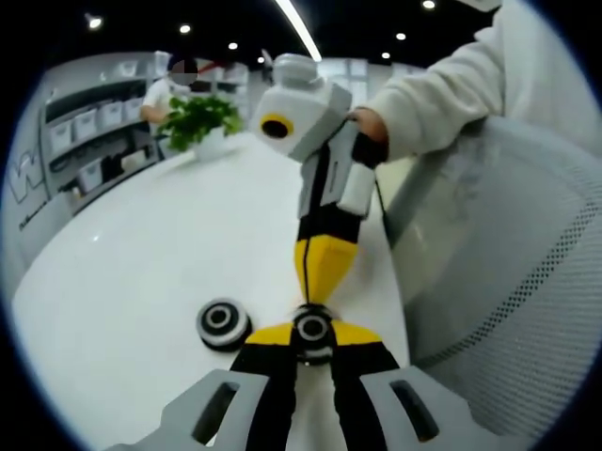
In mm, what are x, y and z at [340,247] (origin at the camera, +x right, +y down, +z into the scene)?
(20, 10, 122)

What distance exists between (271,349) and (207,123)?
784 mm

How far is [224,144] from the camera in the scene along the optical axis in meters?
0.744

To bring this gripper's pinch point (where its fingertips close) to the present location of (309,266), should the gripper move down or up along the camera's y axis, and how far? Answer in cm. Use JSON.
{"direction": "up", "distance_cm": 3.5}

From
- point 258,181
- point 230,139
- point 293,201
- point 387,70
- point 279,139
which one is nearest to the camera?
point 279,139

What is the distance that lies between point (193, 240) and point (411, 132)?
309 millimetres

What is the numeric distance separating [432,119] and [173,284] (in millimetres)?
346

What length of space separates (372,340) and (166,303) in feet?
0.622

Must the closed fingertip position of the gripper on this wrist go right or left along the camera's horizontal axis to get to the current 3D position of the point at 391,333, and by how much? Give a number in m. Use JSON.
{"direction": "right", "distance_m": 0.062}

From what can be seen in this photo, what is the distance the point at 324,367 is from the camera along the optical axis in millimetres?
113

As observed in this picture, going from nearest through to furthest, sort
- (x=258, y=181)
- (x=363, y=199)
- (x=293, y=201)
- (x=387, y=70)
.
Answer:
(x=363, y=199)
(x=293, y=201)
(x=258, y=181)
(x=387, y=70)

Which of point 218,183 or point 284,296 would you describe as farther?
point 218,183

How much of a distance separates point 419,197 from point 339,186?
0.555 ft

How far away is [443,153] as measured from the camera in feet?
0.676

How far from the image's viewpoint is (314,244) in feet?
0.425

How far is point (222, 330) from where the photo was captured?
0.119 meters

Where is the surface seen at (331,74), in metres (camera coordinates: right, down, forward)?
(0.575, -3.836, 3.785)

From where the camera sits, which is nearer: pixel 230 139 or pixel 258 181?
pixel 258 181

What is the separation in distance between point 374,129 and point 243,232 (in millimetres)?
204

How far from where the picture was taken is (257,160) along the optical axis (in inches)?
24.17

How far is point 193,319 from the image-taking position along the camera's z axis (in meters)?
0.143

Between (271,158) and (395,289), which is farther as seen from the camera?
(271,158)

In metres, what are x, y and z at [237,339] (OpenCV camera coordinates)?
(-0.049, 0.076, 0.119)

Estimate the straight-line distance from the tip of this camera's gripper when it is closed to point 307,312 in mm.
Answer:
18

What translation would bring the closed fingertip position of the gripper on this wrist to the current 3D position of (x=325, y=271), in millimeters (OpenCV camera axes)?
(8, -33, 9)

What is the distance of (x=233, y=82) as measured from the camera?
2898mm

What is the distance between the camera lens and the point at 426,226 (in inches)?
8.22
